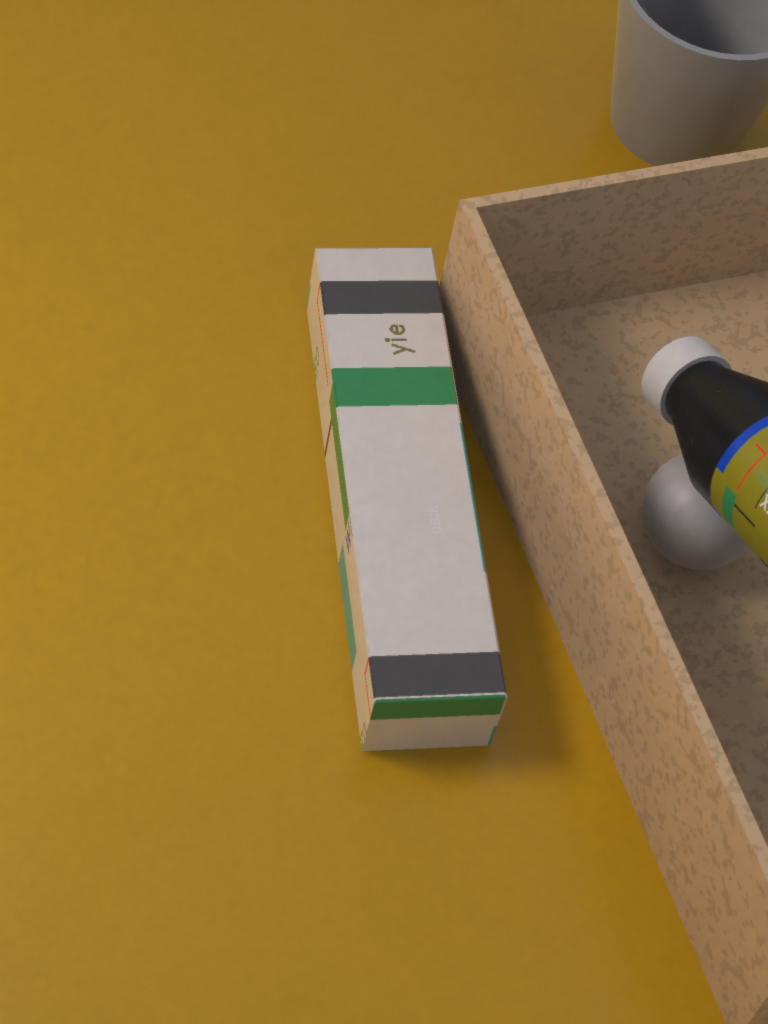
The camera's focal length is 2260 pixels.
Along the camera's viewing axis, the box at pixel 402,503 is 79 cm out.
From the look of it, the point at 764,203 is 87 cm from the camera.
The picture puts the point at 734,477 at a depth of 75 cm.
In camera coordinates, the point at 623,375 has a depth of 87 cm.
